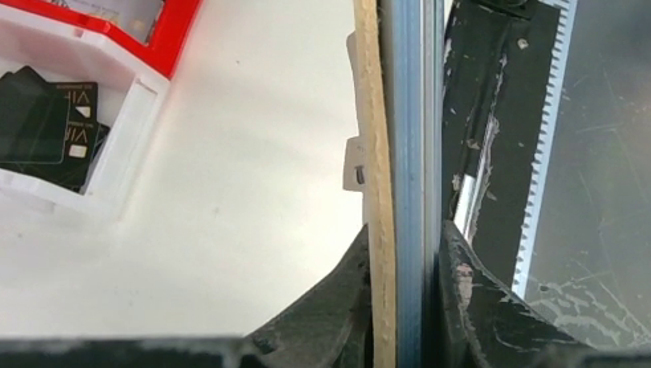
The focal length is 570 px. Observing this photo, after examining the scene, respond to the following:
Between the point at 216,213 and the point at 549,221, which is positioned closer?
the point at 216,213

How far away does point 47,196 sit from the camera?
0.405 meters

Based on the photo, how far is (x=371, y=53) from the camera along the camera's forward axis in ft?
0.293

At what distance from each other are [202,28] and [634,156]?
0.436 meters

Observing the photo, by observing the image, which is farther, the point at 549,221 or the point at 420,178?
the point at 549,221

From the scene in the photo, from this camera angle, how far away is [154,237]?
1.550 ft

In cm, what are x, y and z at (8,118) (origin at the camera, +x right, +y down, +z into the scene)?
(-23.3, -5.0, 47.0)

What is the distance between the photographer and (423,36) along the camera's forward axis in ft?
0.326

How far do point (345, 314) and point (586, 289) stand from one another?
1.584 ft

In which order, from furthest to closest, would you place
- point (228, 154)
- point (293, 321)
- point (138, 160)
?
point (228, 154) → point (138, 160) → point (293, 321)

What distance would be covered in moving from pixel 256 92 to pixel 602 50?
36.6 centimetres

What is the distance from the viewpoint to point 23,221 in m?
0.465

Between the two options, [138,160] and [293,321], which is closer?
[293,321]

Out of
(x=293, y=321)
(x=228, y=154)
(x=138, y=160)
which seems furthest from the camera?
(x=228, y=154)

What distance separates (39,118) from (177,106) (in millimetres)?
98

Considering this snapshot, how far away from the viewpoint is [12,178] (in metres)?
0.398

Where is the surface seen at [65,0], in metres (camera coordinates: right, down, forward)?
(-0.208, -0.150, 0.499)

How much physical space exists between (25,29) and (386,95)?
1.360 feet

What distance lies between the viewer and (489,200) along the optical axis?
0.514 metres

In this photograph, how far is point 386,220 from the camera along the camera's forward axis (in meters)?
0.094

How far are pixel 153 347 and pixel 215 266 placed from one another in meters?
0.445

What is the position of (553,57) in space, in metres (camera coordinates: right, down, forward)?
(0.236, -0.132, 0.564)

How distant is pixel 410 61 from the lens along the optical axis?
96mm
